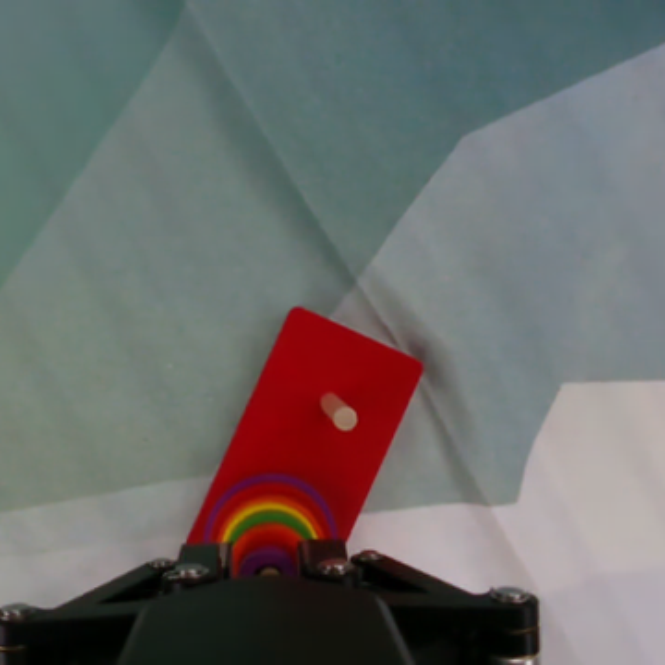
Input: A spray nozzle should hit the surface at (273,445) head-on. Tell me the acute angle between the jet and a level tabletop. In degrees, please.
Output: 88 deg
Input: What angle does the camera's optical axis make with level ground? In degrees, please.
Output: 86 deg
